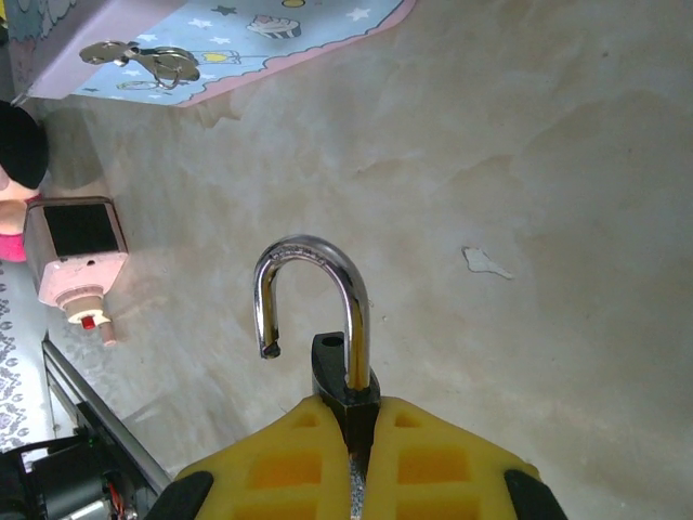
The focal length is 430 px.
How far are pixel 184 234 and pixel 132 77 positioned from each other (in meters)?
0.114

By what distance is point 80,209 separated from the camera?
1.058ft

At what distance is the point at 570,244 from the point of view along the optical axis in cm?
10.8

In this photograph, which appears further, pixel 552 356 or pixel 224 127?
pixel 224 127

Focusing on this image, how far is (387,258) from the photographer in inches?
5.95

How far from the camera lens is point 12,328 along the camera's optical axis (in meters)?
0.642

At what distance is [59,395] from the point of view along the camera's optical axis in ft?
2.058

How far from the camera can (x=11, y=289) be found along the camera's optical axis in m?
0.633

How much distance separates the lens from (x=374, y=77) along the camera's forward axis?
14.4cm

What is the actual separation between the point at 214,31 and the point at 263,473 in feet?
0.414

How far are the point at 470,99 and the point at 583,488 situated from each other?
112 millimetres

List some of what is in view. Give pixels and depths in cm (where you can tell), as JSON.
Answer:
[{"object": "ring", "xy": [177, 82]}, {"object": "tin", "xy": [271, 33], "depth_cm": 13.6}, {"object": "small black padlock", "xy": [331, 360], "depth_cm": 9.7}]

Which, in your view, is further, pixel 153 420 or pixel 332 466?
pixel 153 420

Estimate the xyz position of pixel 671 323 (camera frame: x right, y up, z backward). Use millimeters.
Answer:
(74, -13, -95)

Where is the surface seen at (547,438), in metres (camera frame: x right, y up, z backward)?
(0.057, -0.049, -0.119)

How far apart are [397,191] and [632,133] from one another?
68 millimetres

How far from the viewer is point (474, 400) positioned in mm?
134

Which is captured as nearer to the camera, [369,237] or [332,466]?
[332,466]
